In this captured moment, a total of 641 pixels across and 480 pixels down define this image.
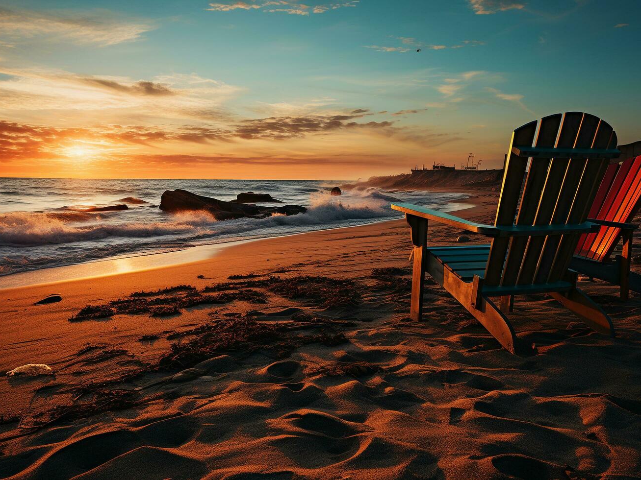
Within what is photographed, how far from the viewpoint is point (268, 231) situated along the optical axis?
1192 cm

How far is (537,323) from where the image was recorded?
115 inches

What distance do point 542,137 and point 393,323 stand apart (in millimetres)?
1749

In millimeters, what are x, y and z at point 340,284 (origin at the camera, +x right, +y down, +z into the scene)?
(245, 518, 4378)

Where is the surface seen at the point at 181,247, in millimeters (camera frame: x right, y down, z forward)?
(-3160, 165, 9032)

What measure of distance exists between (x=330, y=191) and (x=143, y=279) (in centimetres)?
3508

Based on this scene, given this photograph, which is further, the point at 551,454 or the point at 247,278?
the point at 247,278

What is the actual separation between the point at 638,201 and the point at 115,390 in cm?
408

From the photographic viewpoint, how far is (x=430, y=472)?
54.9 inches

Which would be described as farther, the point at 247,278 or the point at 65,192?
the point at 65,192

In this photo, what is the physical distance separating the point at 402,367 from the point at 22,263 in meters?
7.47

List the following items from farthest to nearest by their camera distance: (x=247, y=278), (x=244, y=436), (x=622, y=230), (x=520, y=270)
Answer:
1. (x=247, y=278)
2. (x=622, y=230)
3. (x=520, y=270)
4. (x=244, y=436)

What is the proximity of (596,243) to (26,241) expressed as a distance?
10.7m

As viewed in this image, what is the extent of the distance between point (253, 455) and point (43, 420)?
1152 mm

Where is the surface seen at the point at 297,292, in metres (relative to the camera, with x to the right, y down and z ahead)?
(-0.23, 0.56, 4.11)

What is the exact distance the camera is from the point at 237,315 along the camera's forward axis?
3514 mm

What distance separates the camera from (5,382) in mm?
2483

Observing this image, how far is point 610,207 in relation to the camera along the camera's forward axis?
336cm

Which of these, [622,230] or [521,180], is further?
[622,230]

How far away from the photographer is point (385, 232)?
970 cm

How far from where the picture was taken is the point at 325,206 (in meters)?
15.6

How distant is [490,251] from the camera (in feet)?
7.82

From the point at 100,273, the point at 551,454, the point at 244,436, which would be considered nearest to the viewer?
the point at 551,454
